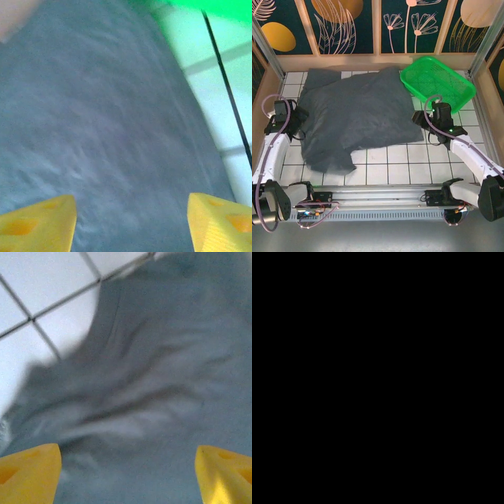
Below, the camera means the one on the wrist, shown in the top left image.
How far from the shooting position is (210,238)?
69 millimetres

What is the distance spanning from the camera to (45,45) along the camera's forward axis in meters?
0.33

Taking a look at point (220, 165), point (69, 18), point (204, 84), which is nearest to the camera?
point (220, 165)

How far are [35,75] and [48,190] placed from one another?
18.0 cm

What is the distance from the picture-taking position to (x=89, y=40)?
29.6cm

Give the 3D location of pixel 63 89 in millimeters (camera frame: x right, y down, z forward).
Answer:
(-93, -55, 307)

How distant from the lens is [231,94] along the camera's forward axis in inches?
8.28

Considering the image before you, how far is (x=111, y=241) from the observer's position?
0.803 ft

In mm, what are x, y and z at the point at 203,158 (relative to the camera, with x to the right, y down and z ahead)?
(79, 33, 212)

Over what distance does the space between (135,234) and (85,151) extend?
128mm

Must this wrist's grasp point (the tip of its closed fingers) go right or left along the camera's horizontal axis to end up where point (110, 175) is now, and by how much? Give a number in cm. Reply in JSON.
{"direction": "left", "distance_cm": 2.3}

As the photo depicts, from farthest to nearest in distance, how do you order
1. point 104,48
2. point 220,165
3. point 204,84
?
point 104,48, point 204,84, point 220,165

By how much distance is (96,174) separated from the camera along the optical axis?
11.00 inches

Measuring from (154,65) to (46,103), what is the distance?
0.17 metres

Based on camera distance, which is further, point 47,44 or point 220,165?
point 47,44

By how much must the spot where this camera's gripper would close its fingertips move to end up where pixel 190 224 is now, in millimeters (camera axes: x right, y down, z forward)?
(26, 7, -4)

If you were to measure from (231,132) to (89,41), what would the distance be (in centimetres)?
22.2

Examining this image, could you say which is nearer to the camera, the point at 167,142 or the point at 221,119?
the point at 221,119

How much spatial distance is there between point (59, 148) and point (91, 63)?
0.13m

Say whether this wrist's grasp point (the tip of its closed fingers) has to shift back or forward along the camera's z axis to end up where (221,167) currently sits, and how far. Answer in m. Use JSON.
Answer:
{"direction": "forward", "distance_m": 0.108}

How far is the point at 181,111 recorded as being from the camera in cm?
23.5

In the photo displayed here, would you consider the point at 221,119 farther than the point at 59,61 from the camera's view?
No

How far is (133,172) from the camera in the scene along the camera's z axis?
0.823ft

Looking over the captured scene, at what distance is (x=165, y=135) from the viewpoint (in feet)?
0.78

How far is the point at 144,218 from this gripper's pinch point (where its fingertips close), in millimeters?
155

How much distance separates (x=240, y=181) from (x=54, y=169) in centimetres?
24.4

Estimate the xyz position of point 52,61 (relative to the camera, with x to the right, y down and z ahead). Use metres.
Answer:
(-0.112, -0.099, 0.317)
